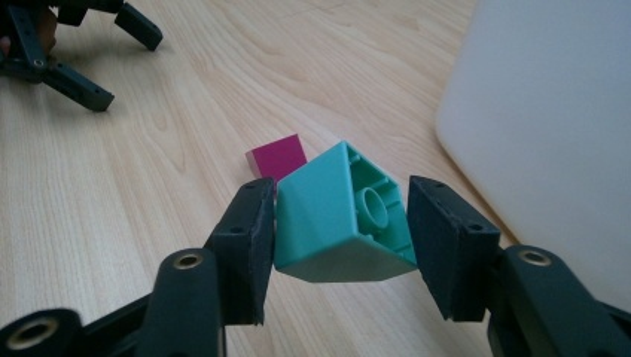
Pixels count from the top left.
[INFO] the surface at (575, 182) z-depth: 143 millimetres
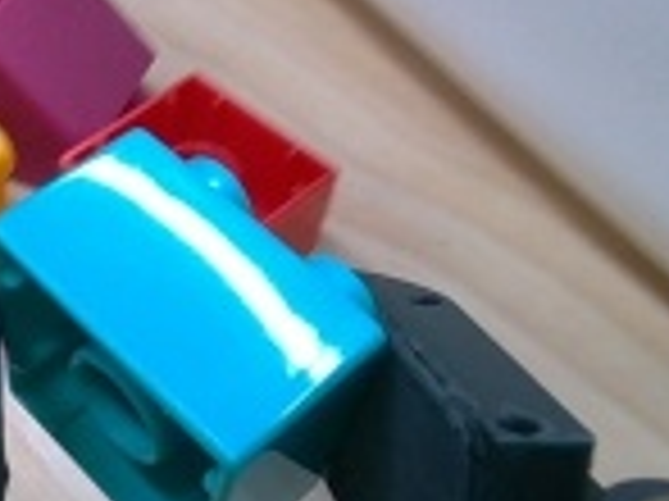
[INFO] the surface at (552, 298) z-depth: 182 millimetres
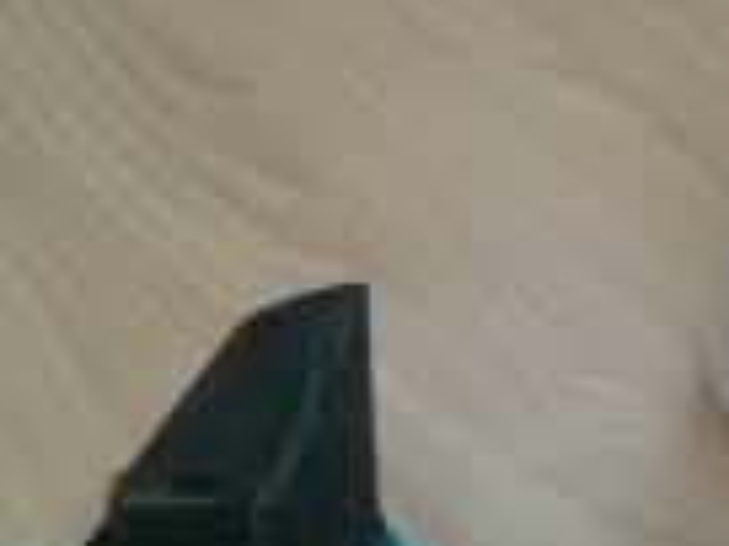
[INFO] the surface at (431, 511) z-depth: 266 millimetres
